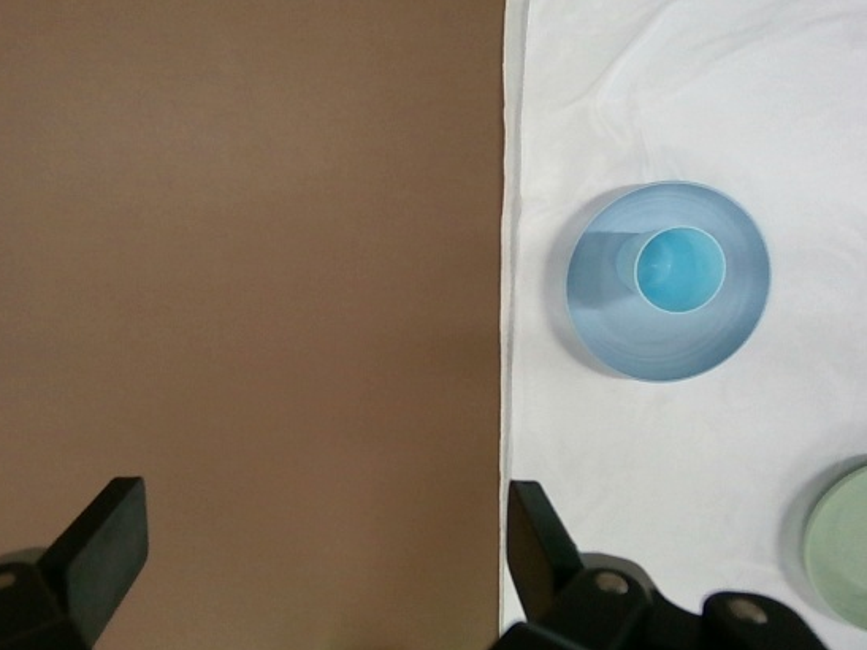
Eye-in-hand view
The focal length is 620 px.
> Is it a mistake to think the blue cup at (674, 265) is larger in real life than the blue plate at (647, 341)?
Yes.
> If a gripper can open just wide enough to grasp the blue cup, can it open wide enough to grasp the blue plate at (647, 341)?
No.
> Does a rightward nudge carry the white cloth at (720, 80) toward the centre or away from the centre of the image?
Away from the centre.
